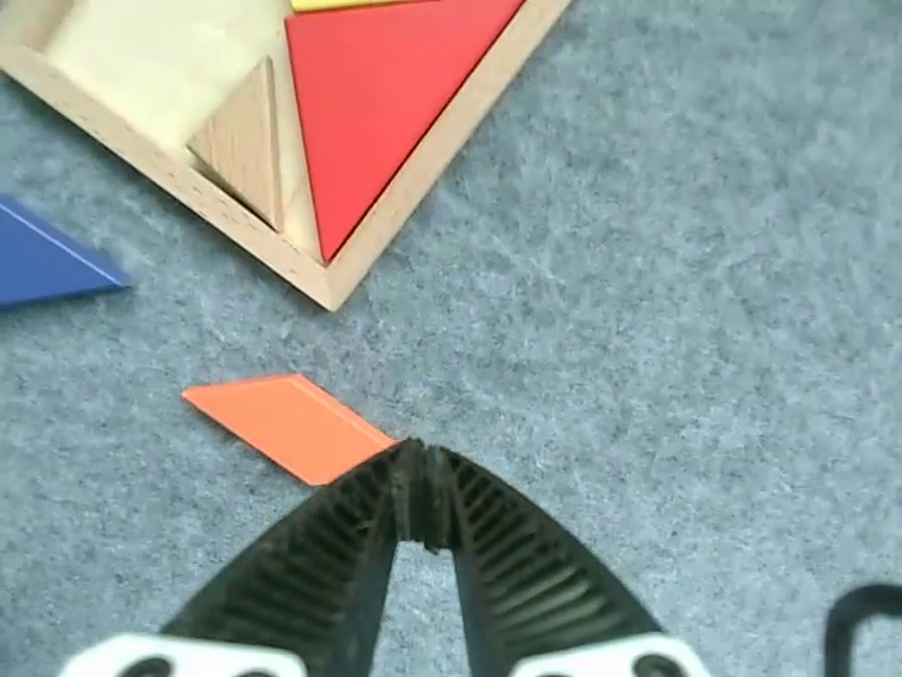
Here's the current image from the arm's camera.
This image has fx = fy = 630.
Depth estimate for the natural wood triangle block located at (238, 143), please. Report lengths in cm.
18 centimeters or so.
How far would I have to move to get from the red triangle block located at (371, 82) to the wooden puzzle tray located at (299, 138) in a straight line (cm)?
My estimate is 3 centimeters.
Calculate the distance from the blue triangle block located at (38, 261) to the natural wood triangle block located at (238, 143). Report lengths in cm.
They're about 7 centimeters apart.
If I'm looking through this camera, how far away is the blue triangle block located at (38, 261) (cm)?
18 centimeters or so.
